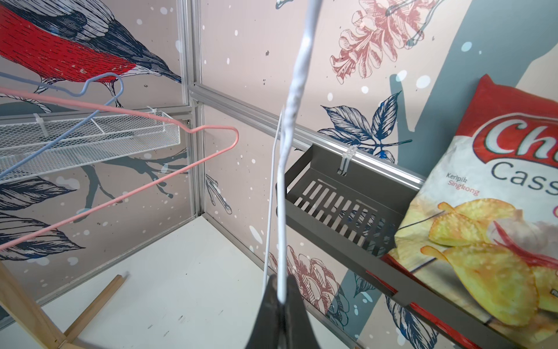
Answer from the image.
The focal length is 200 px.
(1) What is the distance between the camera and the surface at <200, 304>?
A) 48.7 cm B) 104.4 cm C) 480.2 cm D) 224.0 cm
Solution: A
(2) So how far away from us is the surface at <192, 194> in this picture?
A) 149.8 cm B) 72.3 cm C) 310.3 cm
Solution: B
(3) depth of the surface at <391, 272>
A) 92.3 cm B) 191.3 cm C) 44.5 cm D) 21.5 cm
Solution: D
(4) Please tell me the depth of the surface at <370, 224> as seen from the camera.
A) 15.7 cm B) 59.1 cm C) 30.5 cm
Solution: C
(5) In this picture, how far from the camera is the surface at <327, 196>?
A) 16.5 cm B) 33.8 cm C) 3.9 cm D) 8.0 cm
Solution: B
